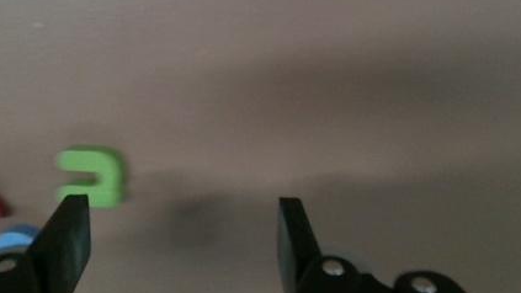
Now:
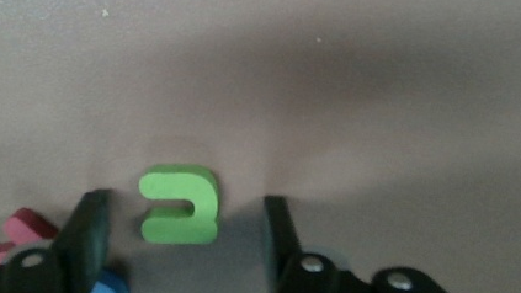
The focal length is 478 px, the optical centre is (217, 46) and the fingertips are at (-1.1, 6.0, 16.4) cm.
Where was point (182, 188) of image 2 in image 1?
[92, 163]
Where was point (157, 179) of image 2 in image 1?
[70, 155]
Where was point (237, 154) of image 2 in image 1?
[142, 138]
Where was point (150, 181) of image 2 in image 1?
[65, 157]
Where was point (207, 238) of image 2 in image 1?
[111, 203]
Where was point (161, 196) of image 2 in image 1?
[74, 168]
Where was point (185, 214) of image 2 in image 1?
[94, 183]
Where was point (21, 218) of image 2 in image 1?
out of view
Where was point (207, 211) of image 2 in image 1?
[112, 181]
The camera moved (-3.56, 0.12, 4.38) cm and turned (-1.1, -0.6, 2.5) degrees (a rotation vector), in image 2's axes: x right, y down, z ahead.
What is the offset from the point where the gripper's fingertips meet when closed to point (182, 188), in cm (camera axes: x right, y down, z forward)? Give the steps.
In image 1: (92, 163)
Lens distortion: small
With the camera's turn undone = (92, 163) rotated by (1.1, 0.6, -2.5) degrees = (103, 158)
Parallax in x = 103 - 182 = -79 px
Pixels from centre = 103 - 217 = -114 px
Depth = (focal length * move right - pixels from centre * move ahead) / parallax = (478 * (-3.56) - (-114) * 4.38) / (-79) = (-1701.68 - (-499.32)) / (-79) = -1202.36 / (-79) = 15.2 cm
Right of the camera = (x - centre x) * depth / focal length = (182 - 217) * 15.2 / 478 = -1.1 cm
Down from the camera = (y - centre y) * depth / focal length = (188 - 46) * 15.2 / 478 = 4.5 cm
From the fingertips = (right, down, depth) - fingertips = (-1.1, 4.5, 15.2) - (-1.1, 6.0, 16.4) = (0.0, -1.5, -1.2) cm
If I closed now, would that point be between the fingertips? maybe
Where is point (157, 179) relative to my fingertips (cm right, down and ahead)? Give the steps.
In image 1: (70, 155)
Lens distortion: small
With the camera's turn undone = (70, 155) rotated by (1.1, 0.6, -2.5) degrees = (81, 151)
Parallax in x = 81 - 157 = -76 px
Pixels from centre = 81 - 217 = -136 px
Depth = (focal length * move right - pixels from centre * move ahead) / parallax = (478 * (-3.56) - (-136) * 4.38) / (-76) = (-1701.68 - (-595.68)) / (-76) = -1106 / (-76) = 14.6 cm
Right of the camera = (x - centre x) * depth / focal length = (157 - 217) * 14.6 / 478 = -1.8 cm
Down from the camera = (y - centre y) * depth / focal length = (179 - 46) * 14.6 / 478 = 4.1 cm
From the fingertips = (right, down, depth) - fingertips = (-1.8, 4.1, 14.6) - (-1.1, 6.0, 16.4) = (-0.7, -1.9, -1.8) cm
If I closed now, would that point be between the fingertips? no
